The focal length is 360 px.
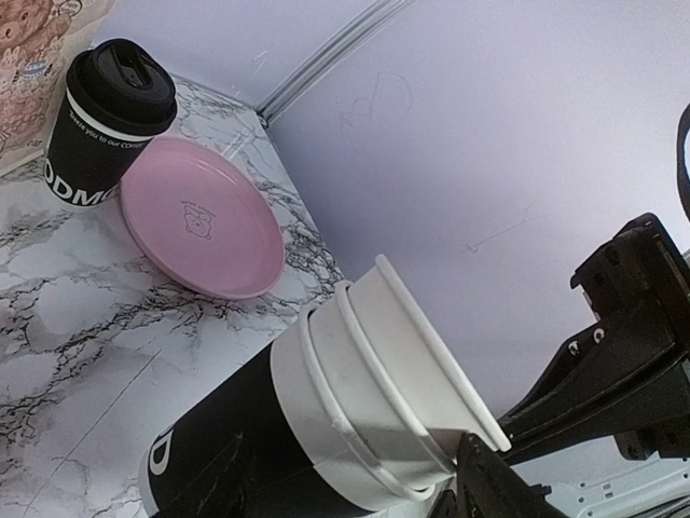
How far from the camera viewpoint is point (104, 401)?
0.616 feet

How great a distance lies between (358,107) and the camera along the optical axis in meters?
0.611

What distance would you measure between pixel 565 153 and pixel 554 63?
155 millimetres

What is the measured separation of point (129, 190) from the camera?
11.18 inches

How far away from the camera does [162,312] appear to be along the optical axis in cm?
26.6

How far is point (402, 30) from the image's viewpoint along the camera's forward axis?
0.567 m

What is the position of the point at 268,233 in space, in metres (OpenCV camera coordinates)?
(-0.097, -0.038, 0.417)

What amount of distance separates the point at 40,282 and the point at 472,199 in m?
0.536

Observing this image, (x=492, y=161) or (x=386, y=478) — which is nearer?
(x=386, y=478)

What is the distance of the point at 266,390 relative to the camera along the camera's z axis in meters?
0.109

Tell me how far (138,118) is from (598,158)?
1.832 feet

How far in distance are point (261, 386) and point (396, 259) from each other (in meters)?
0.487

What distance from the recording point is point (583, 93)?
436 millimetres

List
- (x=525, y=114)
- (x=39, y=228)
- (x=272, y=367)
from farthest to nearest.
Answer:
(x=525, y=114)
(x=39, y=228)
(x=272, y=367)

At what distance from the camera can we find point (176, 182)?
1.139 feet

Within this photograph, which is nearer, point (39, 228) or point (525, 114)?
point (39, 228)

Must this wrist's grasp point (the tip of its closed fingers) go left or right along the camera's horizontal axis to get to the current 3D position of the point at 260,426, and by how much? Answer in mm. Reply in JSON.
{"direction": "left", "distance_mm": 30}

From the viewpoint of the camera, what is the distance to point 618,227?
42.6 cm

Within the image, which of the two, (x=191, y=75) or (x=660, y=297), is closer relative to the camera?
(x=660, y=297)

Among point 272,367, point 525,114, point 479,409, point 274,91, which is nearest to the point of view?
point 479,409

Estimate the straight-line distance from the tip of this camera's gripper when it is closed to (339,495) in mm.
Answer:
18

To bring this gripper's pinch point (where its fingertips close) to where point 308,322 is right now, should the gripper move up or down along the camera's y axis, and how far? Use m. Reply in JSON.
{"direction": "up", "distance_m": 0.035}

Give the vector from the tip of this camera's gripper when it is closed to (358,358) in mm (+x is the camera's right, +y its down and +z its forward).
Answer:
(1, -28, 4)

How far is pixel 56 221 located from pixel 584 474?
29.37 inches

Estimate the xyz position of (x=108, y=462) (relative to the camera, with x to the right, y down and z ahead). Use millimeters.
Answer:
(-150, 121, 167)

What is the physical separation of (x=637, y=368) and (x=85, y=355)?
0.291m

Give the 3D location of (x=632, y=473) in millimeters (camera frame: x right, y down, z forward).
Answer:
(285, 210, 252)
